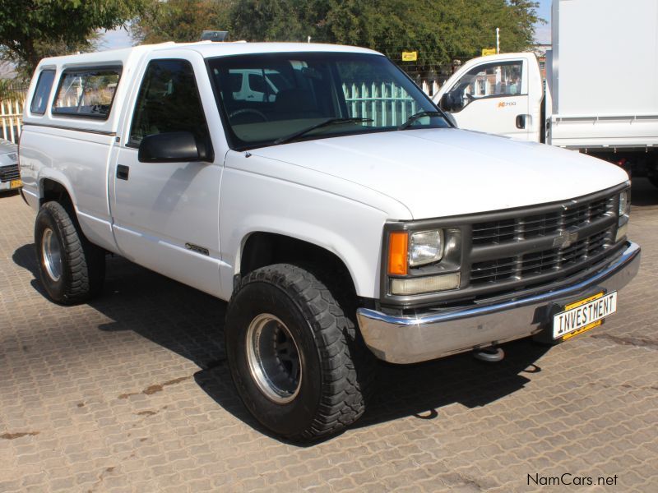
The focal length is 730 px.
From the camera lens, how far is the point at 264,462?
11.5ft

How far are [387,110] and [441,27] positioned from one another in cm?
3268

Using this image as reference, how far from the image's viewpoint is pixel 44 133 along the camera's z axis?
19.9 ft

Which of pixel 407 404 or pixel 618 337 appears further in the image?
pixel 618 337

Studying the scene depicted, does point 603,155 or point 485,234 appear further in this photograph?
point 603,155

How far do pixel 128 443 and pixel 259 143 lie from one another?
5.63ft

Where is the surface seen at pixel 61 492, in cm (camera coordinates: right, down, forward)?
(-121, 112, 332)

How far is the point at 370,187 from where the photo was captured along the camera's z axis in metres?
3.23

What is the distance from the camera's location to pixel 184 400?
424 cm

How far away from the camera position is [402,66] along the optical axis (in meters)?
35.2

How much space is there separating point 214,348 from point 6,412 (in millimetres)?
1382

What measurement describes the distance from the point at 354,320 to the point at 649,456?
152cm

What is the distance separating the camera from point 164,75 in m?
4.63

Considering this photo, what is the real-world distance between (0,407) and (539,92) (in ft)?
26.4

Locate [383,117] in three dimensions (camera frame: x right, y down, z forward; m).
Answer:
(0.33, -0.79, 4.45)

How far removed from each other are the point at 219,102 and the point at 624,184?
90.4 inches

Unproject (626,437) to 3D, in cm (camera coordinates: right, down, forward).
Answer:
(147, 95, 363)

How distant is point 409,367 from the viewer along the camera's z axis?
4.60m

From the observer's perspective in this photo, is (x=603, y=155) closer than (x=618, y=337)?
No

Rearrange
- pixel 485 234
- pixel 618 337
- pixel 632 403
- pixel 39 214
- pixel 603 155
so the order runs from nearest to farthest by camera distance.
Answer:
pixel 485 234 < pixel 632 403 < pixel 618 337 < pixel 39 214 < pixel 603 155

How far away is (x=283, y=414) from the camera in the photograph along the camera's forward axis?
11.8ft

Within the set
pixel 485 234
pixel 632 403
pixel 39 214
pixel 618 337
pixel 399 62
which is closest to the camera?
pixel 485 234

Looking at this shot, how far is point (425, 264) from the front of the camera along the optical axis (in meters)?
3.17
